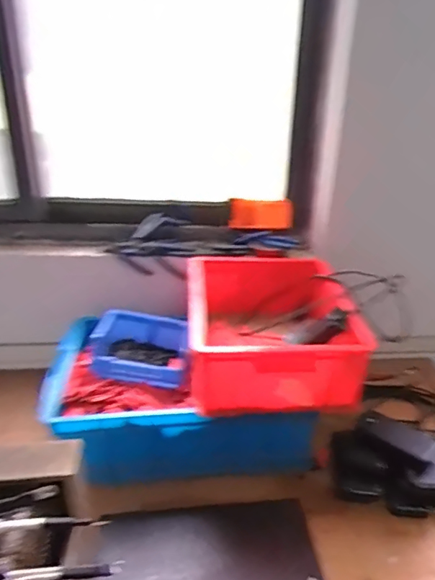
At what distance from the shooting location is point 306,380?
843 millimetres

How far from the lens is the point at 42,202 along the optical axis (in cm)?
116.8

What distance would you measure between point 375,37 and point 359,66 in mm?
56

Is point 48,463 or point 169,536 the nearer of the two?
point 48,463

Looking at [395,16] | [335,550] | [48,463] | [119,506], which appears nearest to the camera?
[48,463]

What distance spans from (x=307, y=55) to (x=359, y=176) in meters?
0.272

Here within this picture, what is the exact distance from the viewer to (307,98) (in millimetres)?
1111

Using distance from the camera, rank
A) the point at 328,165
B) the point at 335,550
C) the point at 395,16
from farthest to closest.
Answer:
the point at 328,165, the point at 395,16, the point at 335,550

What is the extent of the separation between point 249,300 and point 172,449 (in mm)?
387

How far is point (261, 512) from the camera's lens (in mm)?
868

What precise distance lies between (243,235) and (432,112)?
0.494 metres

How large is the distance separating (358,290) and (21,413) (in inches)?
29.43

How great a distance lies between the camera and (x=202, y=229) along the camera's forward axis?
120.1 centimetres

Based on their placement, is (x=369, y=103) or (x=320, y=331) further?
(x=369, y=103)

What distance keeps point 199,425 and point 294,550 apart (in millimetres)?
260

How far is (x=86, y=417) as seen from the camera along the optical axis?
0.863m

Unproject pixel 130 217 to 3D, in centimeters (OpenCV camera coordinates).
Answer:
(-19.5, -16.1, 122.7)

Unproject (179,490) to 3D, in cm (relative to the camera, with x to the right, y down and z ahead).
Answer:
(-6.8, 36.3, 91.1)

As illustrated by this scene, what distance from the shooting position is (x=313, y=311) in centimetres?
102.9

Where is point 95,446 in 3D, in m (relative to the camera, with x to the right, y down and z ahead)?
(-0.206, 0.267, 0.877)

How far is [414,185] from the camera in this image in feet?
3.957

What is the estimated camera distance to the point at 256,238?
3.862ft

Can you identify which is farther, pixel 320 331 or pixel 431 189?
pixel 431 189
